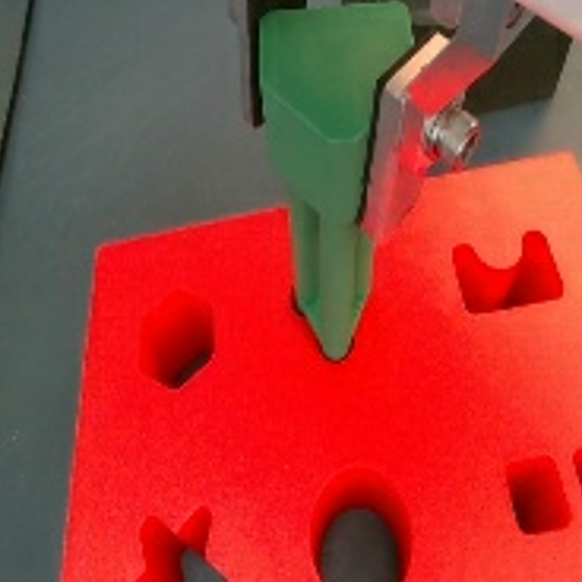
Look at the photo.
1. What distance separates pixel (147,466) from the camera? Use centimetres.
19.2 cm
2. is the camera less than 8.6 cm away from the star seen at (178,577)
no
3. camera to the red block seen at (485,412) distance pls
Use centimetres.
18.6 cm
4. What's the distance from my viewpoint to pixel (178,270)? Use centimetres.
22.5 cm
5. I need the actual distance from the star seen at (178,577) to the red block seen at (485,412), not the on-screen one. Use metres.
0.134 m
